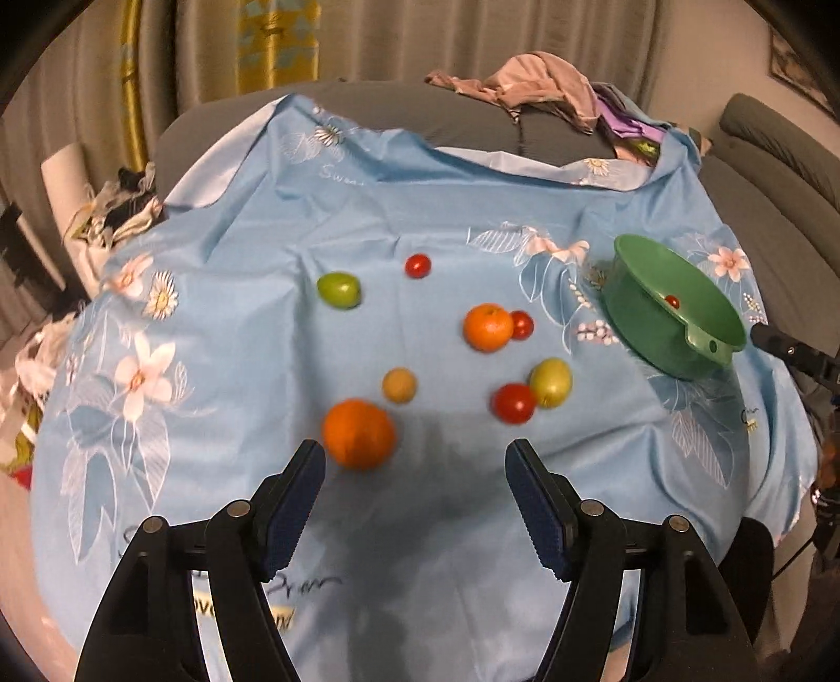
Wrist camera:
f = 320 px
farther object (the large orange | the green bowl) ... the green bowl
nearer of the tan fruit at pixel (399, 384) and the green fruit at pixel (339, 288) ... the tan fruit
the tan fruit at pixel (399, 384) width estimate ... 2.4 cm
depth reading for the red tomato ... 27.8 cm
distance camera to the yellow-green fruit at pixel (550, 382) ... 22.4 cm
